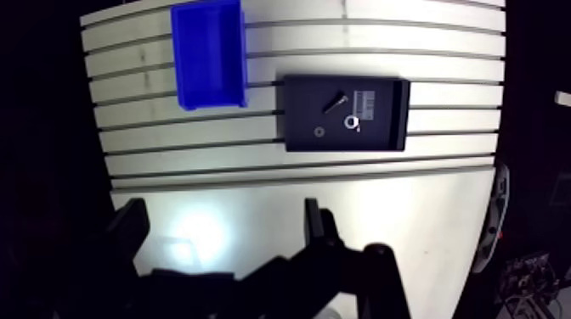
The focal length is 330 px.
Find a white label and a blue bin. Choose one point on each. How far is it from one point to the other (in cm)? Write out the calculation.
White label: pixel (364, 97), depth ≈ 53.0 cm
Blue bin: pixel (209, 36), depth ≈ 49.3 cm
Difference in the image plane ≈ 27.4 cm
Depth difference = 53.0 − 49.3 = 3.7 cm
Straight-line distance = √(difference in the image plane² + depth difference²) = √(27.4² + 3.7²) = 27.6 cm
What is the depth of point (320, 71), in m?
0.52
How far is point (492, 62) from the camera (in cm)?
50.4
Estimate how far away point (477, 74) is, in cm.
51.5
